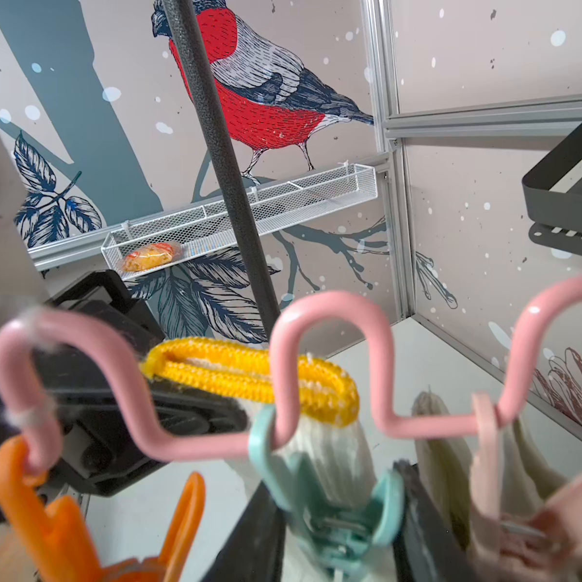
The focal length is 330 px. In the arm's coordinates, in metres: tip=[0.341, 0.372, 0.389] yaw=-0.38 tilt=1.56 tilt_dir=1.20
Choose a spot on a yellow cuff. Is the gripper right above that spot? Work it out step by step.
Yellow cuff: pixel (252, 379)
Spot straight below the gripper: (338, 474)
Offset right in the image ≈ -0.023 m
Offset up in the image ≈ 0.015 m
Image right, in the arm's axes = (cos(yaw), sin(yaw)) = (cos(-0.38), sin(-0.38)) = (0.929, -0.371)
Image up, in the arm's axes = (-sin(yaw), cos(yaw)) = (0.371, 0.929)
Move = offset right × image right + offset up × image up = -0.023 × (0.929, -0.371) + 0.015 × (0.371, 0.929) = (-0.016, 0.022) m
New position = tip + move = (0.341, 0.372) + (-0.016, 0.022) = (0.325, 0.394) m
Length of the move = √((-0.016)² + 0.022²) = 0.027 m
Lined up (within 0.02 m)? 0.027 ≥ 0.02, so no
